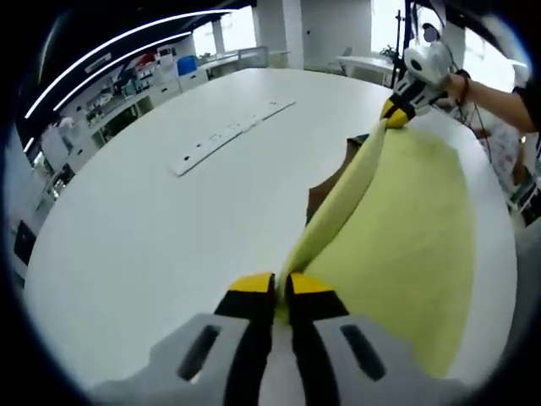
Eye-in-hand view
Which lies at a shorter distance from the camera: the spot at <173, 279> or the spot at <226, 320>? the spot at <226, 320>
Which lies at a shorter distance from the camera: the spot at <285, 169> or the spot at <342, 236>? the spot at <342, 236>
Which lies at a shorter distance from the camera: the spot at <286, 72> or the spot at <230, 172>? the spot at <230, 172>
Could you estimate how far the spot at <169, 93> is from the camera? A rough figure will do. 152 cm
Please determine how far apart the spot at <286, 72> and the spot at <230, 172> are. A rough figure will do. 69 cm
